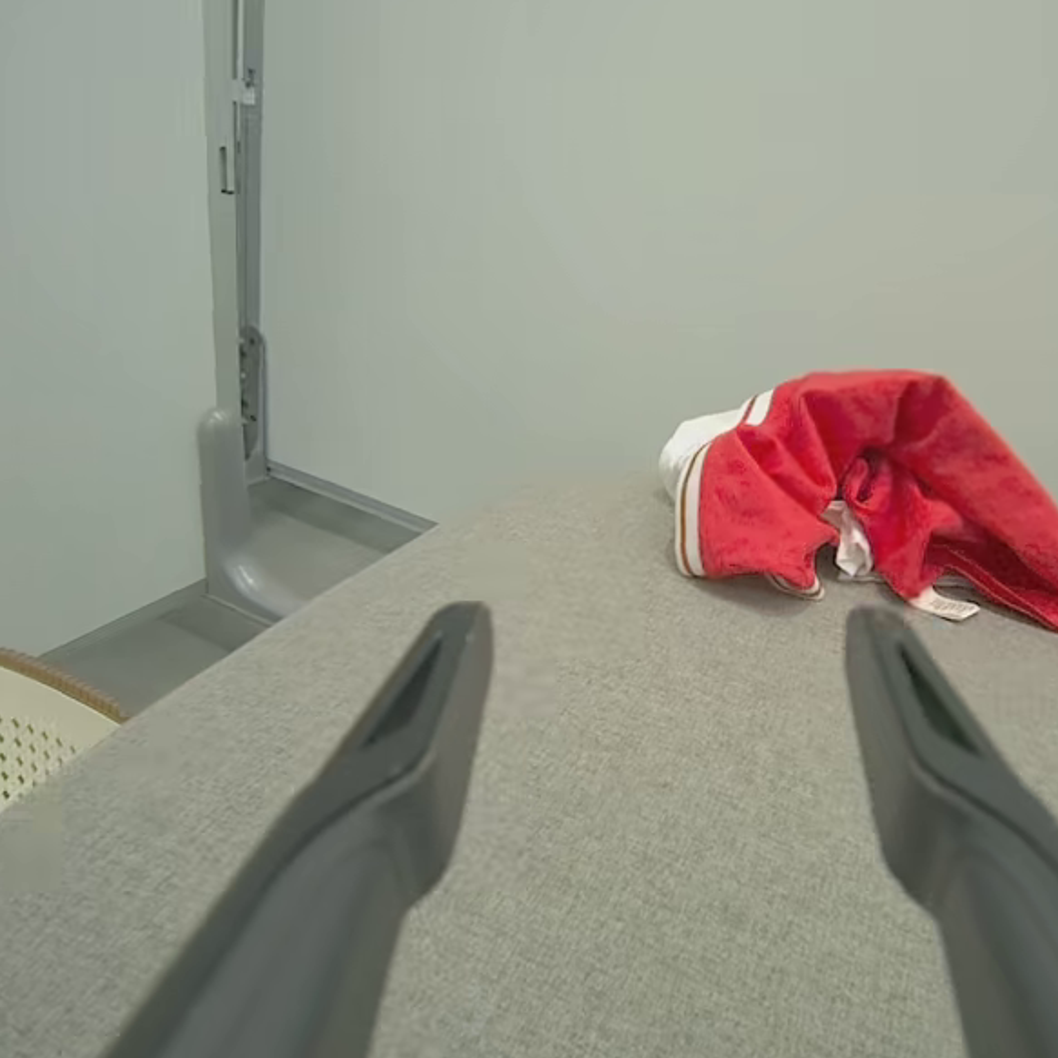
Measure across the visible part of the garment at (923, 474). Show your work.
True size ≈ 10.9 cm
Edges: (903, 600), (940, 376)
Size in pixels = √((940 - 903)² + (600 - 376)²) = 227 px
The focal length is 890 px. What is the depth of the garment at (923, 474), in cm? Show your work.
Distance = focal length × true size / size in pixels = 890 × 10.9 / 227 = 42.7 cm
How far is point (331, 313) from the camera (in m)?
0.986
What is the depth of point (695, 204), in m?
0.794
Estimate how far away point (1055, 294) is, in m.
0.715
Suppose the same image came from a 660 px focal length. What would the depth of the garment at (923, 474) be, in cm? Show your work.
Distance = focal length × true size / size in pixels = 660 × 10.9 / 227 = 31.7 cm
